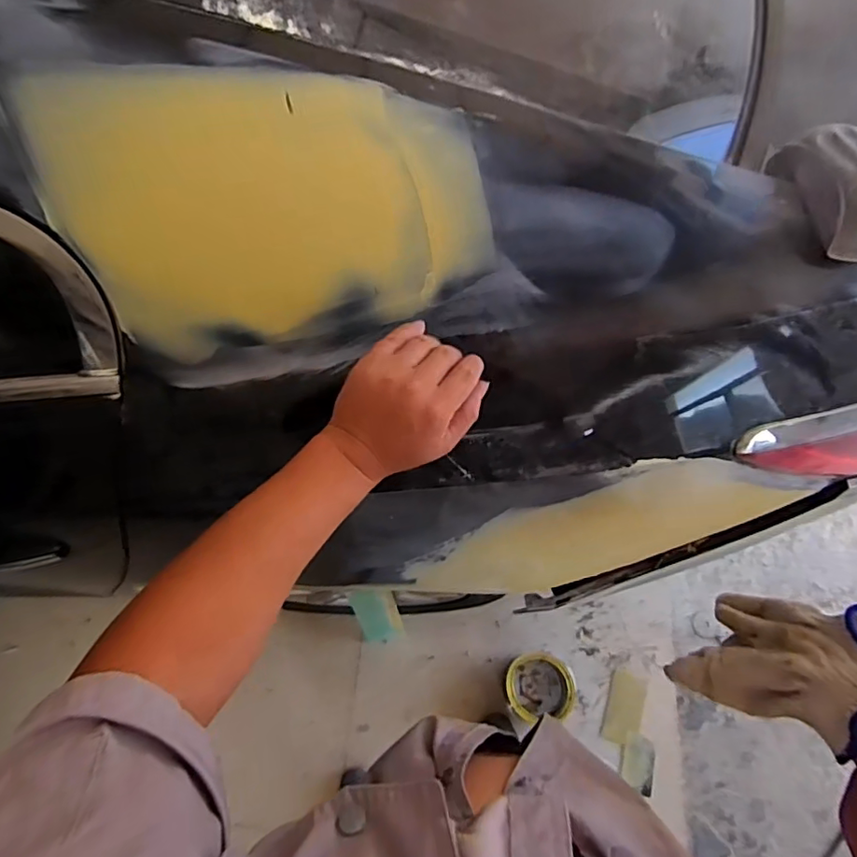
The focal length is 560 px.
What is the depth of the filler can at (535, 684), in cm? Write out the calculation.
Edges: (503, 690), (576, 690)
Actual span: about 17.8 cm
Apparent span = 576 - 503 = 73 px
Depth = focal length * actual span / apparent span = 560 * 17.8 / 73 = 136.5 cm
